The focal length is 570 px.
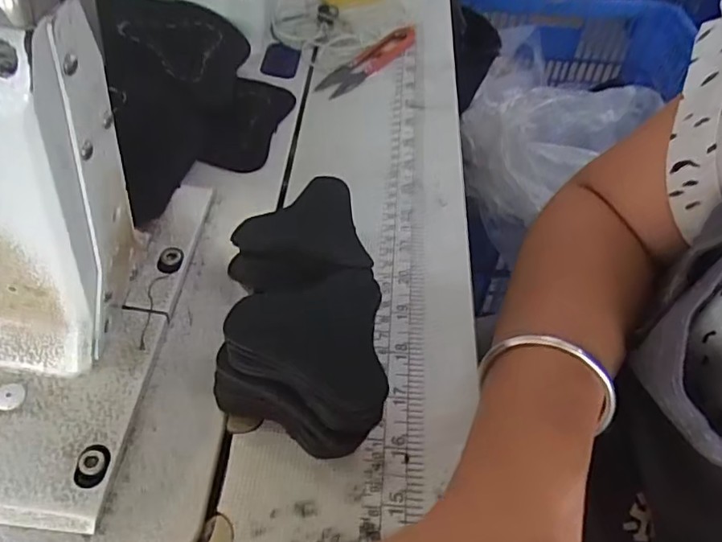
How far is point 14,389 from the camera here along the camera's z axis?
240 mm

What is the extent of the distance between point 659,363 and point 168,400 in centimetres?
22.5

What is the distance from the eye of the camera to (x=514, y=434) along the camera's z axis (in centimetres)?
22.2

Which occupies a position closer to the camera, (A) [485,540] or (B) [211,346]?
(A) [485,540]

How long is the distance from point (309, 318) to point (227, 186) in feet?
0.498

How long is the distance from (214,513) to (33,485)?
71 mm

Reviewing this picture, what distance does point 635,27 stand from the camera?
3.898 feet

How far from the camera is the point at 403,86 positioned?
47.8cm

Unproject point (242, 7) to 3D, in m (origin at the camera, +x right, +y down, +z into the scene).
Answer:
(-0.103, -0.228, 0.494)

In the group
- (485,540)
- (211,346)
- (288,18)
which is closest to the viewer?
(485,540)

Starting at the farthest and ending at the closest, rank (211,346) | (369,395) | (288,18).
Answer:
(288,18) > (211,346) > (369,395)

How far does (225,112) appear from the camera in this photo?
0.401 meters

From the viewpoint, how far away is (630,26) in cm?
118.8

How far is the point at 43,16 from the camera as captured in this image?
0.162 metres

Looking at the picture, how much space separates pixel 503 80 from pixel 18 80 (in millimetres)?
1130

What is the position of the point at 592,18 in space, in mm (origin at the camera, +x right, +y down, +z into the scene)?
(492, -535, 1208)

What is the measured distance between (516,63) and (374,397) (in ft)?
3.697

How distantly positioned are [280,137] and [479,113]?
12.66 inches

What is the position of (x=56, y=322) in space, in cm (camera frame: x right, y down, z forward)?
(-12.8, 2.1, 24.0)

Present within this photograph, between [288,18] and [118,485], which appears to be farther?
[288,18]

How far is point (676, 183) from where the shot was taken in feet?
0.877

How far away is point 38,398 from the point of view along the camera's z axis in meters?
0.241

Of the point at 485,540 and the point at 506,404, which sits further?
the point at 506,404
